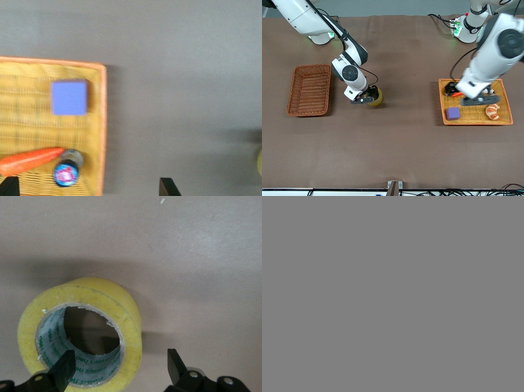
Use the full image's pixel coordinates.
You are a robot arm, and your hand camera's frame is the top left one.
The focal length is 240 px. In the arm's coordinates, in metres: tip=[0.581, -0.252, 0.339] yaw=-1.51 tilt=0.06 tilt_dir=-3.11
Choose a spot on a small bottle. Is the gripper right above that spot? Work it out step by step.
Small bottle: pixel (67, 173)
Going straight down, the gripper lands at: (98, 112)
Error right in the image ~ -0.059 m
Error up in the image ~ -0.107 m
Image right, in the arm's axes = (cos(yaw), sin(yaw)) = (cos(-1.51), sin(-1.51)) = (0.061, -0.998)
Image up, in the arm's axes = (-sin(yaw), cos(yaw)) = (0.998, 0.061)
Move = error right * image right + error up * image up = -0.059 * (0.061, -0.998) + (-0.107) * (0.998, 0.061) = (-0.110, 0.052) m
New position = tip + move = (0.581, -0.252) + (-0.110, 0.052) = (0.471, -0.200) m
Distance to move = sqrt((-0.110)**2 + 0.052**2) = 0.122 m
Lined up (within 0.02 m)? 0.122 >= 0.02, so no
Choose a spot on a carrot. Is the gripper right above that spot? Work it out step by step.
Carrot: pixel (28, 161)
Going straight down, the gripper lands at: (98, 112)
Error right in the image ~ -0.148 m
Error up in the image ~ -0.106 m
Image right, in the arm's axes = (cos(yaw), sin(yaw)) = (cos(-1.51), sin(-1.51)) = (0.061, -0.998)
Image up, in the arm's axes = (-sin(yaw), cos(yaw)) = (0.998, 0.061)
Move = error right * image right + error up * image up = -0.148 * (0.061, -0.998) + (-0.106) * (0.998, 0.061) = (-0.115, 0.141) m
New position = tip + move = (0.581, -0.252) + (-0.115, 0.141) = (0.466, -0.111) m
Distance to move = sqrt((-0.115)**2 + 0.141**2) = 0.182 m
Lined up (within 0.02 m)? 0.182 >= 0.02, so no
